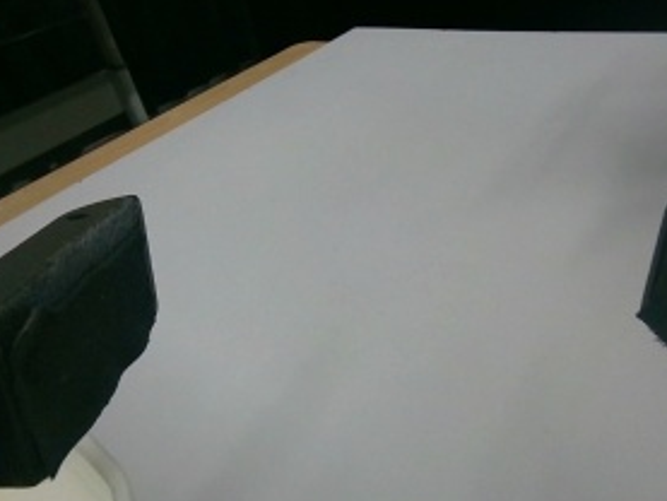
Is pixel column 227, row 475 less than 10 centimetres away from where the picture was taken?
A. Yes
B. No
B
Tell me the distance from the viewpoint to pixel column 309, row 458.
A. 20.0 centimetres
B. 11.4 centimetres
A
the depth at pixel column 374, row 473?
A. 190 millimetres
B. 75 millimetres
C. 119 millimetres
A
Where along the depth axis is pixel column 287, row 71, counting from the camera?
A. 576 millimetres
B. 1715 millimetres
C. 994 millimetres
A
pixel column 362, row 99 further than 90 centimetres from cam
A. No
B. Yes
A
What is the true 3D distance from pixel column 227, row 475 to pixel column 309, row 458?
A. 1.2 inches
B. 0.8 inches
A
